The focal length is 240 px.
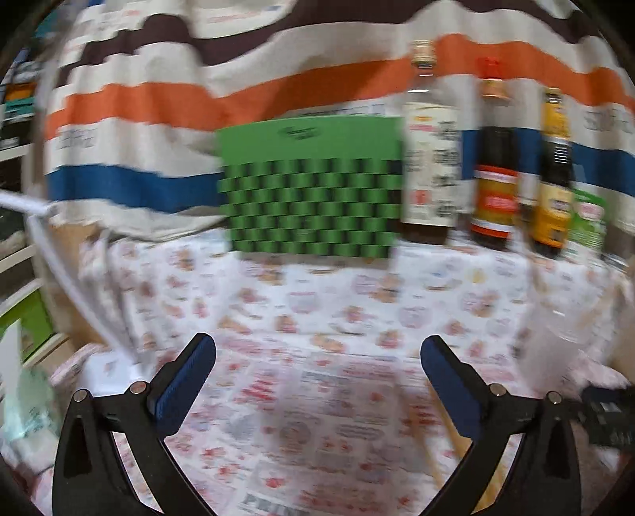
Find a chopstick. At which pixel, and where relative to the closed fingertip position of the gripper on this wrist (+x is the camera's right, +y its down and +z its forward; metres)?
[456, 441], offset (0.134, 0.133, 0.027)

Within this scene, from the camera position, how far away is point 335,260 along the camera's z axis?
255 millimetres

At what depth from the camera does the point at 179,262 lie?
0.984ft

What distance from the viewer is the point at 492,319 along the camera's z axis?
0.803ft

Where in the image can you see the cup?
[556,357]

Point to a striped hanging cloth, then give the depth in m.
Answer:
(158, 103), 0.217 m

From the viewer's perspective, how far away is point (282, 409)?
0.22 meters

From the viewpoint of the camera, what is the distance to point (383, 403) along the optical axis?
220mm

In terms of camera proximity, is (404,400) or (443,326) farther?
(443,326)

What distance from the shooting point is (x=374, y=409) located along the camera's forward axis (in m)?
0.21

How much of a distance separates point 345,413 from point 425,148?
0.940ft

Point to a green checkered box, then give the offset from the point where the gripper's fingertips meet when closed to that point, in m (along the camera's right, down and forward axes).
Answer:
[313, 190], offset (-0.002, -0.101, 0.080)

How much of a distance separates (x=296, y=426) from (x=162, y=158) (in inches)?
14.18

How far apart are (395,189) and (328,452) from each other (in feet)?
0.79

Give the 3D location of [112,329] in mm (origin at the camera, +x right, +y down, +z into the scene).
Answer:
(-268, 85, 229)

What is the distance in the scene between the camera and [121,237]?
0.32 metres

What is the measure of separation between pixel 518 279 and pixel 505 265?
0.03m

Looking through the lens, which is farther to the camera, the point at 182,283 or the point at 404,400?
the point at 182,283

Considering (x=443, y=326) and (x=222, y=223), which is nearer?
(x=443, y=326)

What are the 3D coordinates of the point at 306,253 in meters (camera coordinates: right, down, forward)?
(-0.010, -0.012, 0.237)

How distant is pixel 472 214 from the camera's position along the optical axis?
0.861 feet
